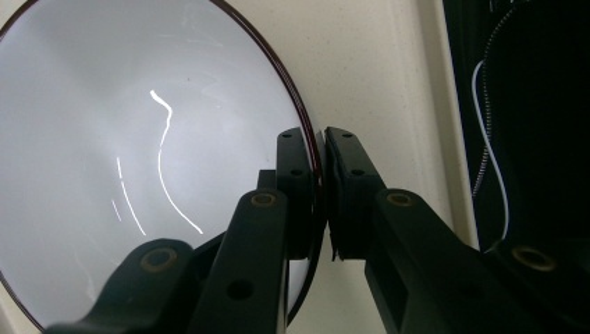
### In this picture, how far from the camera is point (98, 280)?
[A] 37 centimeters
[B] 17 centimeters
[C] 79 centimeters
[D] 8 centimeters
[B]

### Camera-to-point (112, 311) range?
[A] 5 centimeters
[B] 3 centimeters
[A]

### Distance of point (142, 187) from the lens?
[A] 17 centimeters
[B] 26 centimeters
[A]

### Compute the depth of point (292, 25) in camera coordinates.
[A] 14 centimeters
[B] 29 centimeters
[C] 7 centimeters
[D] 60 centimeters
[A]

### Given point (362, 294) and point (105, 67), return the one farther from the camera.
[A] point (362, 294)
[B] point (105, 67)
[A]

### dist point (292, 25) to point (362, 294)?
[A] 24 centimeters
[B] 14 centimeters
[B]

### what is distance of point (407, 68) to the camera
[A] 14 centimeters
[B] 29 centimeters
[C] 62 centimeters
[A]

